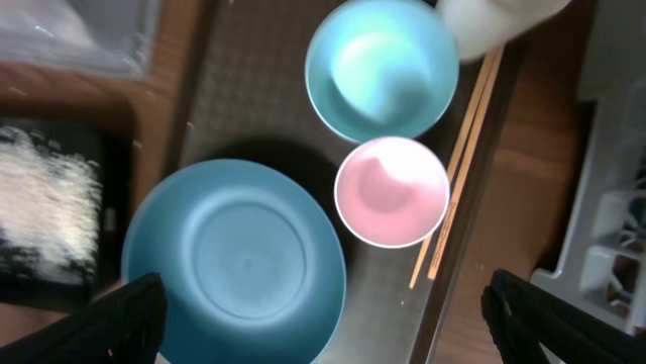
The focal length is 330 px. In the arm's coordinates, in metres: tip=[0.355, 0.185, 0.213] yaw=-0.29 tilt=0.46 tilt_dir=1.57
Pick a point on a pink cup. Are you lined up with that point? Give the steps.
Pink cup: at (391, 185)
Going straight down, the gripper lands at: (348, 233)
Error right in the picture: about 0.031 m
Error up in the picture: about 0.033 m
Picture right, in the arm's axes = (cos(yaw), sin(yaw)) = (cos(-0.29), sin(-0.29)) = (0.958, -0.286)
Picture up, in the arm's axes = (-sin(yaw), cos(yaw)) = (0.286, 0.958)
Move = error right * picture right + error up * picture up = 0.031 * (0.958, -0.286) + 0.033 * (0.286, 0.958) = (0.039, 0.023) m
New position = tip + move = (0.355, 0.185) + (0.039, 0.023) = (0.394, 0.208) m
Length of the move = sqrt(0.039^2 + 0.023^2) = 0.045 m
Lined up (within 0.02 m)? 0.045 >= 0.02, so no
